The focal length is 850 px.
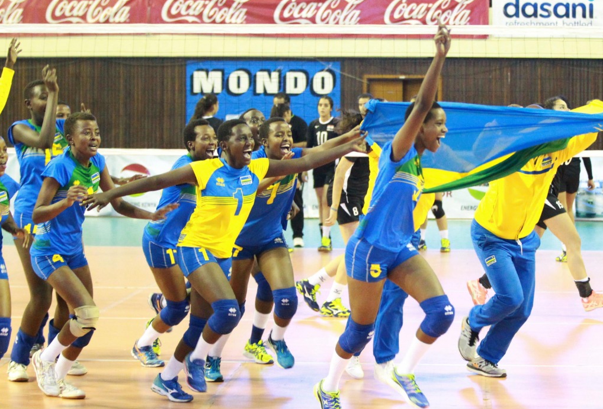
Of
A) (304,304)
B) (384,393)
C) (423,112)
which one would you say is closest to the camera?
(423,112)

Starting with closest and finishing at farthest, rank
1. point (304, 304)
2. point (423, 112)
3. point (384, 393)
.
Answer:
point (423, 112) → point (384, 393) → point (304, 304)

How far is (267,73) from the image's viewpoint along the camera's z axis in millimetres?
19089

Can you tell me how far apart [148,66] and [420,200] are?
46.9 feet

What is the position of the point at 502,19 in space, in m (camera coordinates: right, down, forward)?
(4.19, -3.86, 17.89)

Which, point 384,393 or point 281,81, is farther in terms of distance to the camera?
point 281,81

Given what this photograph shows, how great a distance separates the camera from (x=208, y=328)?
5.53 m

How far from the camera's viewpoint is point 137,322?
8103mm

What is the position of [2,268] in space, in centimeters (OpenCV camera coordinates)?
(-188, 40, 529)

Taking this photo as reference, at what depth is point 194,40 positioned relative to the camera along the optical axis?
19189 millimetres

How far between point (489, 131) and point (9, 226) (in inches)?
135

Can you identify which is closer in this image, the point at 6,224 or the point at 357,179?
the point at 6,224

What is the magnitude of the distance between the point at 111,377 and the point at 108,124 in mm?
14141

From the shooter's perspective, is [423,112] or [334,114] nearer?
[423,112]

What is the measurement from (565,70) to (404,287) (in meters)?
14.9

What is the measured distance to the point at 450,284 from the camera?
10.1 metres

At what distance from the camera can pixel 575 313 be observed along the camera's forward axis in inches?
339

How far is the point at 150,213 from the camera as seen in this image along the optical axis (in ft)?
19.6

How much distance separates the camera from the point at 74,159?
18.3ft

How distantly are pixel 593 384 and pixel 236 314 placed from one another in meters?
2.61

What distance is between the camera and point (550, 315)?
8.53 meters

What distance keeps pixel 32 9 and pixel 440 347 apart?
1432cm

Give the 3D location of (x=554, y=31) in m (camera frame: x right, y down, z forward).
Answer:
(3.94, -2.69, 13.36)
